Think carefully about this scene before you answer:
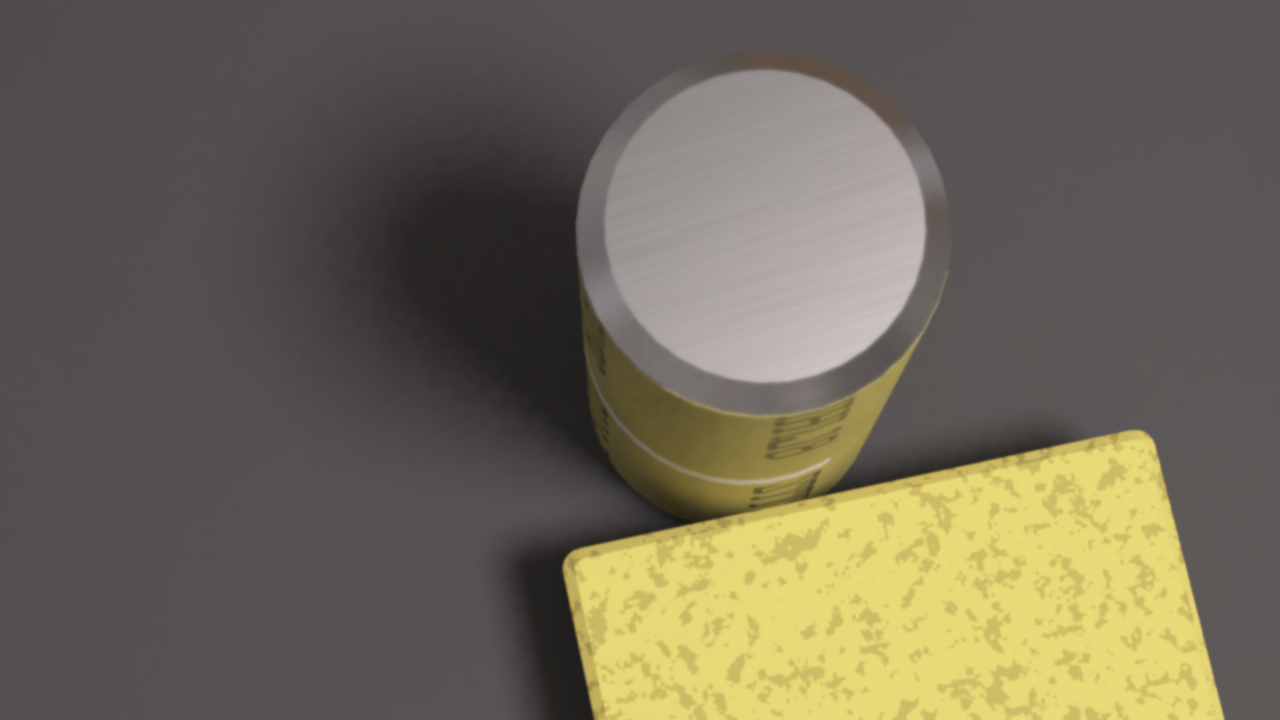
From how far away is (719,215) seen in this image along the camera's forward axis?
1.299 feet

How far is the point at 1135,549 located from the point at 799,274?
120 mm

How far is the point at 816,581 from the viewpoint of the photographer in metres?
0.48

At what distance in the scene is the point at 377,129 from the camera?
0.54 meters

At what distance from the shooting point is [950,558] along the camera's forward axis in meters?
0.49

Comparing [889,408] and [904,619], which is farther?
[889,408]

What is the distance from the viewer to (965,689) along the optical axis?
482 mm

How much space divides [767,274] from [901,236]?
0.064 feet

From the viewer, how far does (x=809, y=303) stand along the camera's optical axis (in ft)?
1.29

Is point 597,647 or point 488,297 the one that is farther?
point 488,297

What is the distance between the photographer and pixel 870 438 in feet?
1.73

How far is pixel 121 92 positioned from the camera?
1.763ft

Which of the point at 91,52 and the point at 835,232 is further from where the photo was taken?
the point at 91,52

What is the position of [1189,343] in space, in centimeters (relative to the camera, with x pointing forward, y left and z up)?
(52.9, -10.3, 0.3)

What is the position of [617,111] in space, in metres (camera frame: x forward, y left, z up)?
(0.537, 0.004, 0.047)

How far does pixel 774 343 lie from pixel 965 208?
5.91 inches

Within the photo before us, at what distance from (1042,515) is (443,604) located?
0.11 m
